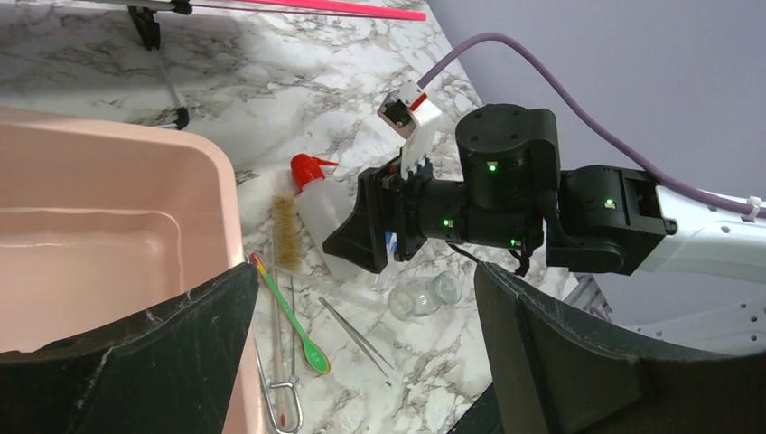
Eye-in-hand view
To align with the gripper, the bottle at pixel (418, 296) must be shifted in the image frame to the left.
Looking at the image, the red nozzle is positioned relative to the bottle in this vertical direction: up.
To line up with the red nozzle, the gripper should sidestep left.
